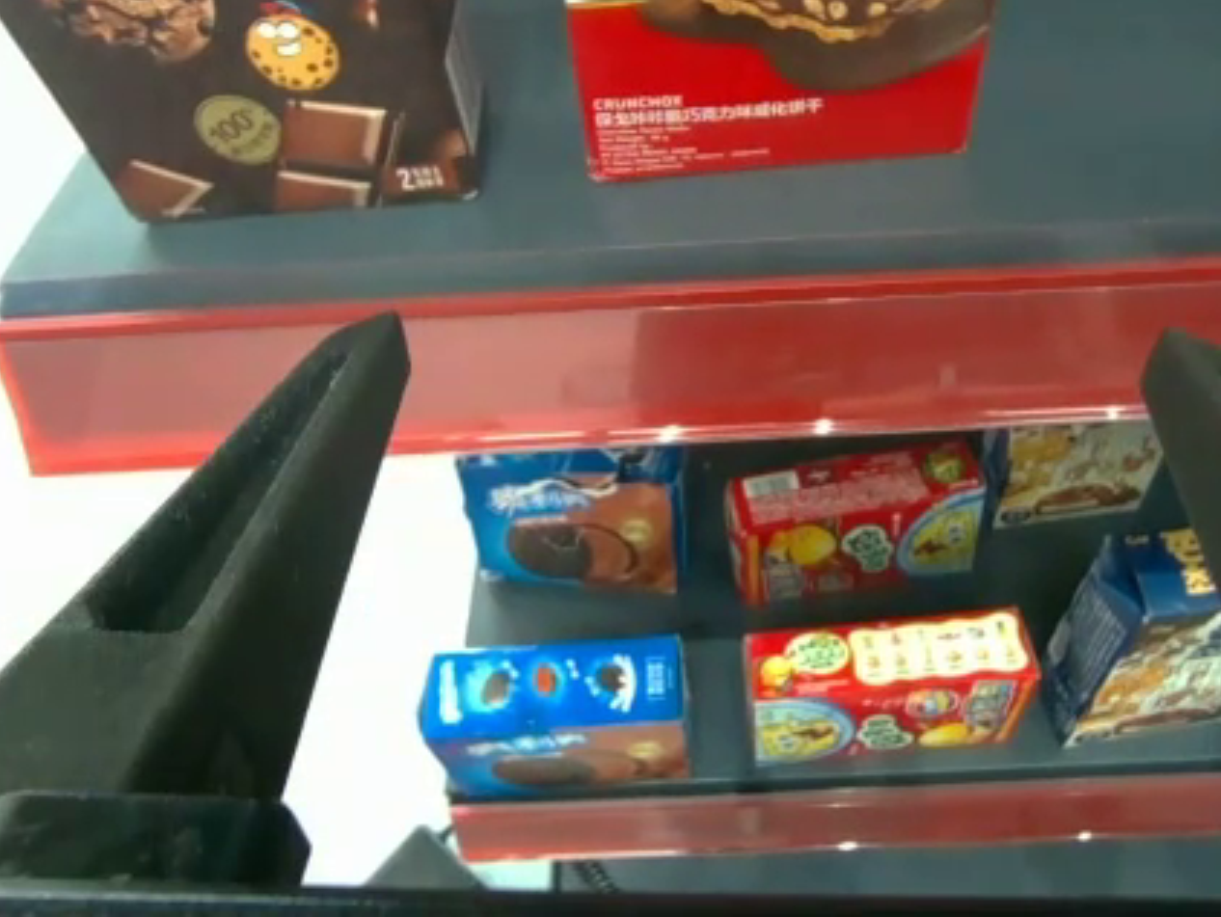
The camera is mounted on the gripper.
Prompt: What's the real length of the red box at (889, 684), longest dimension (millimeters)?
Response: Approx. 145 mm

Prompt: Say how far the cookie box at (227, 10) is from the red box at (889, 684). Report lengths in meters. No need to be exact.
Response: Approx. 0.40 m

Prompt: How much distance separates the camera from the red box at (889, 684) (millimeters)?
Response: Approx. 476 mm

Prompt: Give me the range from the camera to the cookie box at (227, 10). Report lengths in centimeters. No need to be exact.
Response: Approx. 20 cm

